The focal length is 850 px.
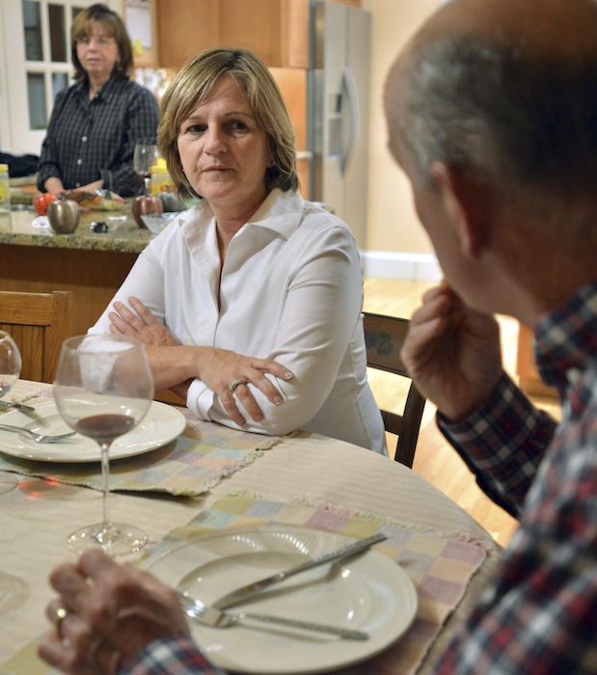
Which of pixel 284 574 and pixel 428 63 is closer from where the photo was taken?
pixel 428 63

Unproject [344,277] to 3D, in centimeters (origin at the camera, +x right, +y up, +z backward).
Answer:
(9, 12, -167)

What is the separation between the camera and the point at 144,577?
30.4 inches

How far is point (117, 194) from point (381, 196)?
9.65 ft

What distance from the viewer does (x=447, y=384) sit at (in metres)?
1.09

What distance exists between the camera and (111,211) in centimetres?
364

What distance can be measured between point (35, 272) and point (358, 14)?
12.4 feet

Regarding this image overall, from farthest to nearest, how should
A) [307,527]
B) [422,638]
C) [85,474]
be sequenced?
[85,474] → [307,527] → [422,638]

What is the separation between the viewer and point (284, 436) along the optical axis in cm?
144

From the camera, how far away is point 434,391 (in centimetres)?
110

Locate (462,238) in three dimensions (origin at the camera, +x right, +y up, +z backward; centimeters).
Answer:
(14, 8, -72)

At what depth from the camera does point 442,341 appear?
1.11m

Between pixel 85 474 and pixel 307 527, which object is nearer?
pixel 307 527

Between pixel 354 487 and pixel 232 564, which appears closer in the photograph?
pixel 232 564

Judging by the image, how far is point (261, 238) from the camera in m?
1.80

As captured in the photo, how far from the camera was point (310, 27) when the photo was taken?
5.70 m

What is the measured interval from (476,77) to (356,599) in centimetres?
53

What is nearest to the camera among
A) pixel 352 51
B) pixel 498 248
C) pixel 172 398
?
pixel 498 248

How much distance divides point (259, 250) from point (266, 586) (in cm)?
102

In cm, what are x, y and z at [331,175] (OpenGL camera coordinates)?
(23, 114, -602)

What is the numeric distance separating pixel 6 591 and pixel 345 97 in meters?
5.51

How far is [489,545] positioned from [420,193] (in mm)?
492

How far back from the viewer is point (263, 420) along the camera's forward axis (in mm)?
1451
